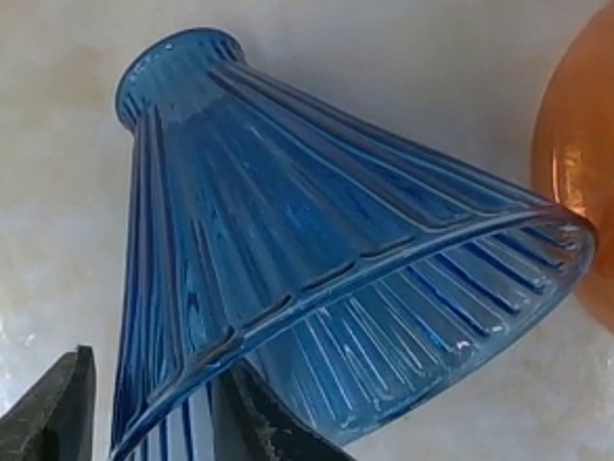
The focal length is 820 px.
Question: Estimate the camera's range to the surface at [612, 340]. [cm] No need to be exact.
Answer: Roughly 19 centimetres

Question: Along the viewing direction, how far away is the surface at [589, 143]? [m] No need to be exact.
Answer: Roughly 0.18 metres

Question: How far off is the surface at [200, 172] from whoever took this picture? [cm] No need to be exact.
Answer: Roughly 14 centimetres

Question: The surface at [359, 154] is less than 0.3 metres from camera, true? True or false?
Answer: True

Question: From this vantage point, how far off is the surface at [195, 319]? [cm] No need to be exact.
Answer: Roughly 12 centimetres

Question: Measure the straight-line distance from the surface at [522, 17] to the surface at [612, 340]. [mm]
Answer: Roughly 73 millimetres

